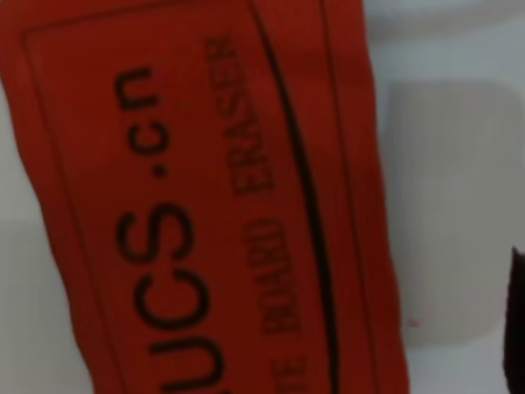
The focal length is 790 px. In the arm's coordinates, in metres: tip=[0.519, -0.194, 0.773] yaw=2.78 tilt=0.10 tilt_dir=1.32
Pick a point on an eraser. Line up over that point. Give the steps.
Eraser: at (191, 177)
Going straight down, the gripper lands at: (241, 261)
Offset right in the image ≈ -0.008 m
Offset up in the image ≈ 0.015 m
Image right, in the arm's axes = (cos(yaw), sin(yaw)) = (cos(2.78), sin(2.78)) = (-0.935, 0.354)
Image up, in the arm's axes = (-sin(yaw), cos(yaw)) = (-0.354, -0.935)
Move = offset right · image right + offset up · image up = -0.008 · (-0.935, 0.354) + 0.015 · (-0.354, -0.935) = (0.002, -0.017) m
New position = tip + move = (0.519, -0.194) + (0.002, -0.017) = (0.521, -0.211) m
Length of the move = √(0.002² + (-0.017)²) = 0.017 m
Lined up before moving (within 0.02 m)? 0.017 < 0.02, so yes
